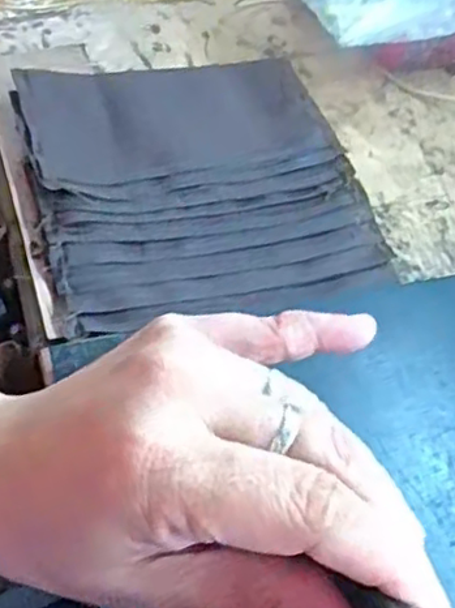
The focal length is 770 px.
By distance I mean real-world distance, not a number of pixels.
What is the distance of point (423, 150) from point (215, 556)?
0.50 metres

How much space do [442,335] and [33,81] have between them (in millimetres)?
348

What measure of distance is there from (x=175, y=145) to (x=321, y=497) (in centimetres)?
43.9

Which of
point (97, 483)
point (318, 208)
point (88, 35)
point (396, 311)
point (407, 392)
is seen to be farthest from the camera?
point (88, 35)

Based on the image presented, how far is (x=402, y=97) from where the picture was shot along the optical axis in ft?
2.18

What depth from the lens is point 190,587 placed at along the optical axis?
194 millimetres

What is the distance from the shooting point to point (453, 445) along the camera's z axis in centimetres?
43.7

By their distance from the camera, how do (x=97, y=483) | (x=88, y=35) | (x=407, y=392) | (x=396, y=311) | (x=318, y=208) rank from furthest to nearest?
1. (x=88, y=35)
2. (x=318, y=208)
3. (x=396, y=311)
4. (x=407, y=392)
5. (x=97, y=483)

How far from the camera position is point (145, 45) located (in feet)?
2.20

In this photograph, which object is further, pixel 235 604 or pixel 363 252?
pixel 363 252

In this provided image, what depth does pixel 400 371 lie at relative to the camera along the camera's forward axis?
45.9 cm

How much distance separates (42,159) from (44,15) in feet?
0.71

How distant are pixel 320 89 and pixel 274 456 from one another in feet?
1.76

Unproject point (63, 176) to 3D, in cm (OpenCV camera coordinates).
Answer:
(-11.5, -8.9, 52.9)

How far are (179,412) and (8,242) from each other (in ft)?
1.25

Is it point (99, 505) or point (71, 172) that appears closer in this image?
point (99, 505)

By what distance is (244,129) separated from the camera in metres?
0.60

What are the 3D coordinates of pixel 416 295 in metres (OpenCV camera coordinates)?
(0.124, -0.006, 0.507)

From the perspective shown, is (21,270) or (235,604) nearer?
(235,604)

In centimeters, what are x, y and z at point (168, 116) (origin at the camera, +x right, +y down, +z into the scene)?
(-4.6, -14.7, 59.5)

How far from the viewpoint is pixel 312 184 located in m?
0.57

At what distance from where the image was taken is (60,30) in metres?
0.66

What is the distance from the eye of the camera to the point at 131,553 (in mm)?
186
